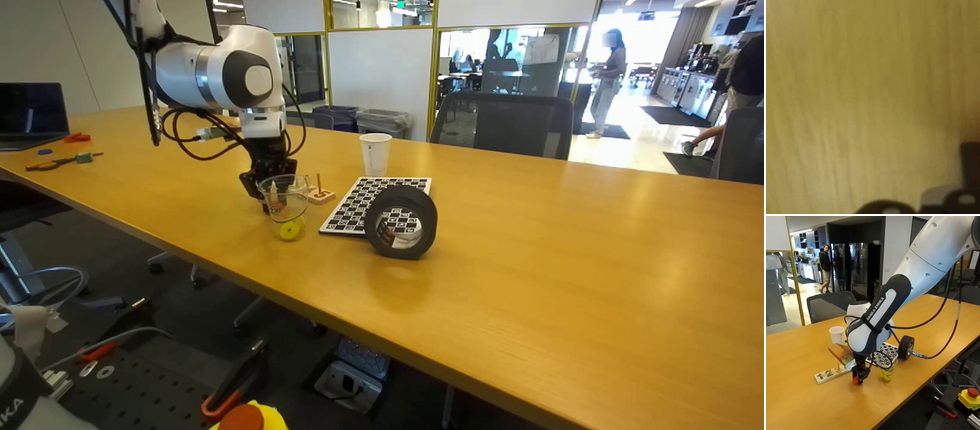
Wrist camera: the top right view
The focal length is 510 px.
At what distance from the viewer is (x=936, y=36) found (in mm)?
161

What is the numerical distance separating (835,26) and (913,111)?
3.7 centimetres

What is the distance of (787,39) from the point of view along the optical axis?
0.168m

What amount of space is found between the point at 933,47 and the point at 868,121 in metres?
0.034

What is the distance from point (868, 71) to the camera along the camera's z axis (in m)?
0.168

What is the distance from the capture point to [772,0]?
165 millimetres

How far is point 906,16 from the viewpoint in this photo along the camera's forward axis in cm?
16.1

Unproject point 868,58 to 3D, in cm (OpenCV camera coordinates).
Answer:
(-0.1, -1.6, 16.6)

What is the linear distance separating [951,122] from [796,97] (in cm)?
5.2

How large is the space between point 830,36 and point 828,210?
62 mm

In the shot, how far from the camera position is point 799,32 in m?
0.167

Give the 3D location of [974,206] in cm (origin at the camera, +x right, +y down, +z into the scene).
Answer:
(2.5, 2.4, 12.1)

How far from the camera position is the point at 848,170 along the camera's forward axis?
0.179 meters

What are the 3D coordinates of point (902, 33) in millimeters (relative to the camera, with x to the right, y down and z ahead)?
(10, -24, 162)

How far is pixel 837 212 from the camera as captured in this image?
18.4cm

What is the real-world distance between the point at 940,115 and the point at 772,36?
60 mm

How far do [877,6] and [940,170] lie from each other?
59 millimetres

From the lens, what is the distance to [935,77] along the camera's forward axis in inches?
6.49
